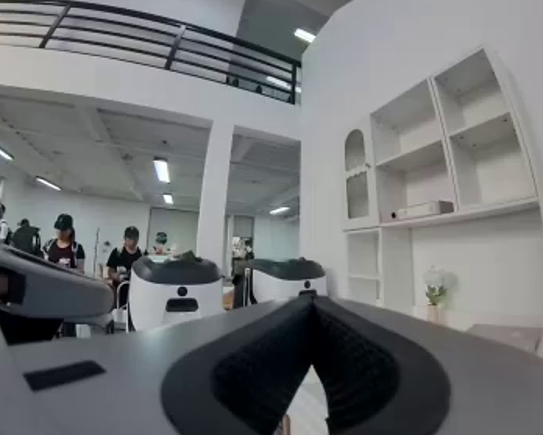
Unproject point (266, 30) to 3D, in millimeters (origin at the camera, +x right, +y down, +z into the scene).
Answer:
(-237, -3548, 3694)

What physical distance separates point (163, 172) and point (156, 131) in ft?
2.61

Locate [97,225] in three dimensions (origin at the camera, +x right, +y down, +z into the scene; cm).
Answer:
(-460.0, 32.5, 575.3)

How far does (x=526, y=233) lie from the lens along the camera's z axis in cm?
60.4

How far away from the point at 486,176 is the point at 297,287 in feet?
4.18

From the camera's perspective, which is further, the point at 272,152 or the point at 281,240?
the point at 281,240

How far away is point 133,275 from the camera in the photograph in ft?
4.24

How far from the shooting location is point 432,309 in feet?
2.90

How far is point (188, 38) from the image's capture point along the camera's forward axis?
236.4 cm

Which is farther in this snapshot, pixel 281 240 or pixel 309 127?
pixel 281 240

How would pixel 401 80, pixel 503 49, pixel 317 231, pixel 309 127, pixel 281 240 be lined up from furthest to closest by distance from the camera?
pixel 281 240, pixel 309 127, pixel 317 231, pixel 401 80, pixel 503 49

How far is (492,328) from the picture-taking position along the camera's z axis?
0.65m

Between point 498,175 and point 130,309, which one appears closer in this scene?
point 498,175

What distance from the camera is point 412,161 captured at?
3.342ft

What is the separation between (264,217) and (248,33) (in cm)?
411.3

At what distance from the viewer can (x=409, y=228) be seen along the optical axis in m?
1.17

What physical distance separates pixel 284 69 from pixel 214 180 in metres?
1.94

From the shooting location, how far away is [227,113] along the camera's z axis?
2302mm

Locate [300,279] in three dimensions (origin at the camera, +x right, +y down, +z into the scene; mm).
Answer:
(187, 426, 1587)

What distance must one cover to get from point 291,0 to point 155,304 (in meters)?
4.57

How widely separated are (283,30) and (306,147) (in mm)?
3045

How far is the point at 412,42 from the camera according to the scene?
1.10 m

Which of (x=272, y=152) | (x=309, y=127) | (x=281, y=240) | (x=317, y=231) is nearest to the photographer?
(x=317, y=231)
